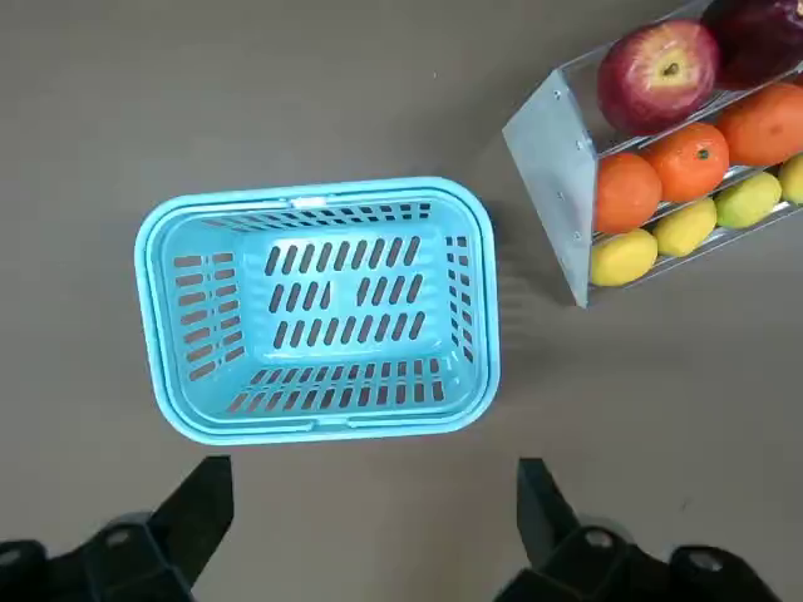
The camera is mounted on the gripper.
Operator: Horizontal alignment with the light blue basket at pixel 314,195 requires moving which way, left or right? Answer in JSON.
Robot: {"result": "left"}
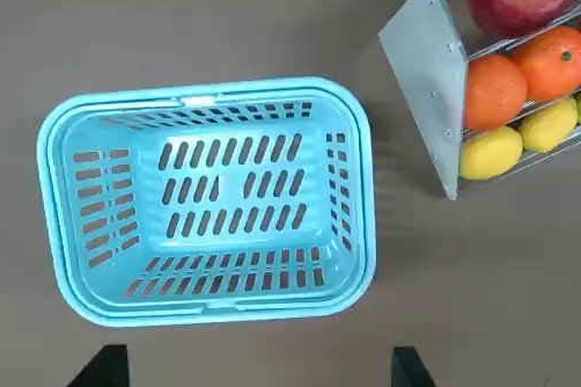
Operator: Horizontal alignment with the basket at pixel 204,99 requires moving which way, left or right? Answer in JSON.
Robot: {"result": "left"}
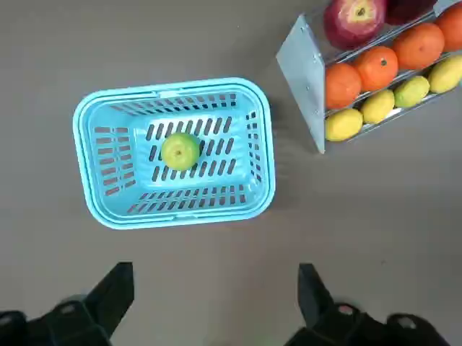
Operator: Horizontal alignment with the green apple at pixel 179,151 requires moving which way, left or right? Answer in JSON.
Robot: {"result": "left"}
